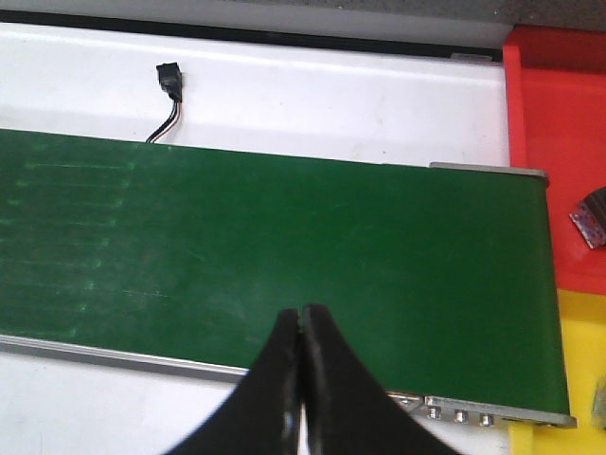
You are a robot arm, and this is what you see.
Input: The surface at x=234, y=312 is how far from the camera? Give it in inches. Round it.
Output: 11 inches from the camera.
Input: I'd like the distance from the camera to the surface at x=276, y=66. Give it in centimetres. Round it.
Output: Roughly 47 centimetres from the viewpoint.
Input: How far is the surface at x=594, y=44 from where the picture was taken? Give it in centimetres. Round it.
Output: 41 centimetres or so.
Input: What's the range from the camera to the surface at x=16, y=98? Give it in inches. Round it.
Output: 18 inches, roughly.
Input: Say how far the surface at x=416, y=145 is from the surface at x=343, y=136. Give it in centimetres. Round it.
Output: Around 6 centimetres.
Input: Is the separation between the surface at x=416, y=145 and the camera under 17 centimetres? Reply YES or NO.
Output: NO
